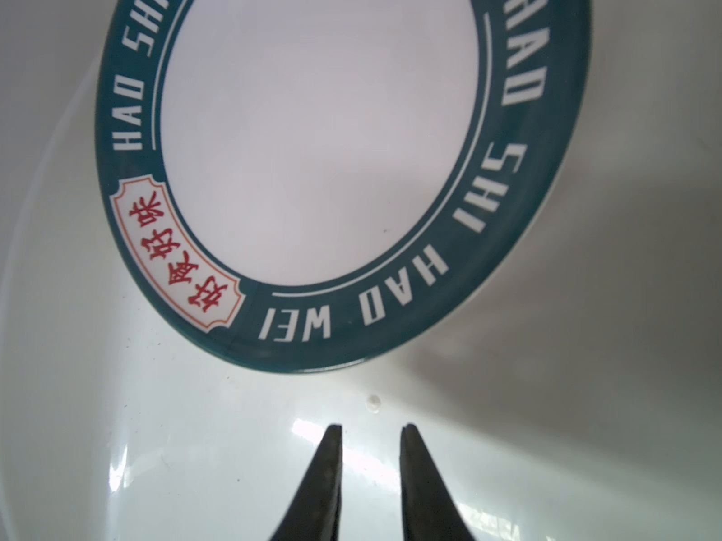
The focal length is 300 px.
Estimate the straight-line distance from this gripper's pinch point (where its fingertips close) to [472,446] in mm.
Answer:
49

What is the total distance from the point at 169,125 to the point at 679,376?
0.695 feet

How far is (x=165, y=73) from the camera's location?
0.14 metres

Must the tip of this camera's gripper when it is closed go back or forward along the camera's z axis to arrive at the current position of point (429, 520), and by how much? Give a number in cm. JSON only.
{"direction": "back", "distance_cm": 3.5}

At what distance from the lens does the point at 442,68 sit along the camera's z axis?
0.314ft

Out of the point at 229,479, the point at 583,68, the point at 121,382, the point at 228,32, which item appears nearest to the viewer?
the point at 583,68

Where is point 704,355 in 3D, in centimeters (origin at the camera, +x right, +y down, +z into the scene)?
(10.8, 2.5, 9.2)

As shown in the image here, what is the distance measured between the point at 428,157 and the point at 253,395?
12.7 centimetres

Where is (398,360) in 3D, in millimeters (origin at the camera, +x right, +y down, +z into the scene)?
(16, 35, 127)

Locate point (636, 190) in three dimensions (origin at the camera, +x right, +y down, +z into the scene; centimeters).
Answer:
(9.1, -2.5, 9.7)

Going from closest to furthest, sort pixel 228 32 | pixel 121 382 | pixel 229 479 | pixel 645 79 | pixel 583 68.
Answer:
pixel 583 68 → pixel 645 79 → pixel 228 32 → pixel 229 479 → pixel 121 382

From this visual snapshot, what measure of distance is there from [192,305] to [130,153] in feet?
0.24

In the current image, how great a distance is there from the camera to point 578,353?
0.10m

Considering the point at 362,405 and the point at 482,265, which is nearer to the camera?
the point at 482,265

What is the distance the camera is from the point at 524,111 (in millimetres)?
81

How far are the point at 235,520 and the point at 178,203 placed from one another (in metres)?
0.14

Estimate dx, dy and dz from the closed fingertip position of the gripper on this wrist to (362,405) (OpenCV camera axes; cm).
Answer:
(-0.1, 0.6, 3.7)

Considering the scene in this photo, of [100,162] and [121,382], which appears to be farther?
[121,382]

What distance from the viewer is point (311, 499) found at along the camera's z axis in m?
0.07

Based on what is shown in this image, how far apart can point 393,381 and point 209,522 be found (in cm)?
12.2

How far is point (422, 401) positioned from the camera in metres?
0.12

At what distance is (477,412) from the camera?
116 mm

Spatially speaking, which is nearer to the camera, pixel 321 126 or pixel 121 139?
pixel 321 126

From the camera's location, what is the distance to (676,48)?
9.2cm

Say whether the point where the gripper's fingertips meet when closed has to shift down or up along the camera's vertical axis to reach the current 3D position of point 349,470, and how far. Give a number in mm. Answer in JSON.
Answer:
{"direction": "down", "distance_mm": 33}

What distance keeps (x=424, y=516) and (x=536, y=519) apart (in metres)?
0.08

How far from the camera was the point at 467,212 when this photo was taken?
8.8 cm
